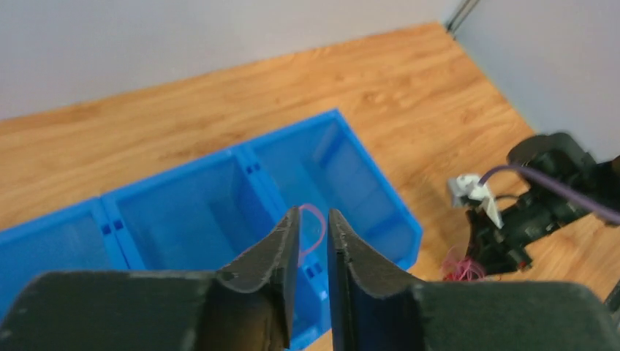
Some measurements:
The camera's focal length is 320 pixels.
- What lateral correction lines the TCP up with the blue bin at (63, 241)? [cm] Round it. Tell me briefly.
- From here, 25cm to the left.
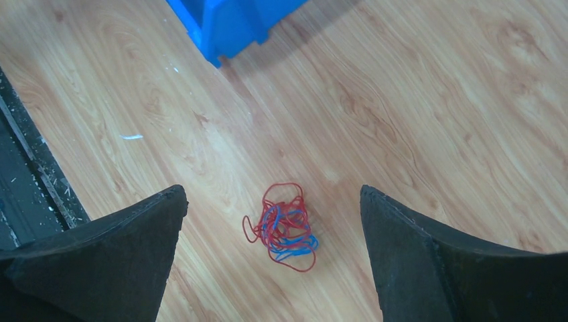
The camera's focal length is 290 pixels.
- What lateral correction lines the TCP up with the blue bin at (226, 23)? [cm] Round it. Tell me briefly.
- From here, 5cm to the left.
